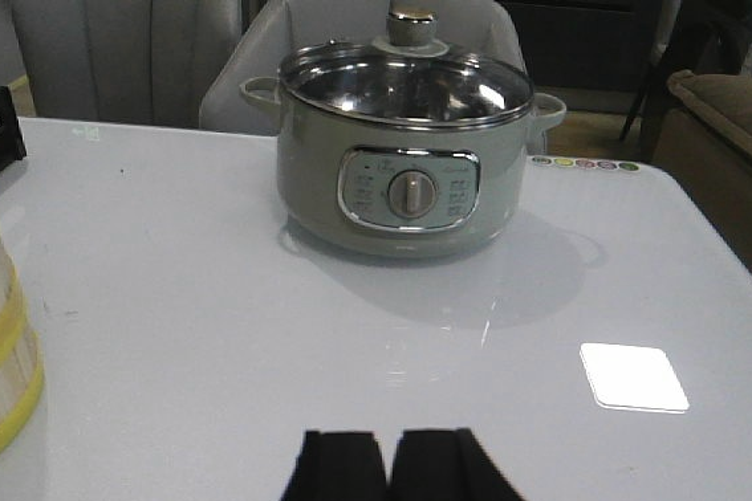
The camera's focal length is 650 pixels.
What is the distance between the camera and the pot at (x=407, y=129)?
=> 52.1 centimetres
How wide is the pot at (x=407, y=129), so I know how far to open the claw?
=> 25.6 centimetres
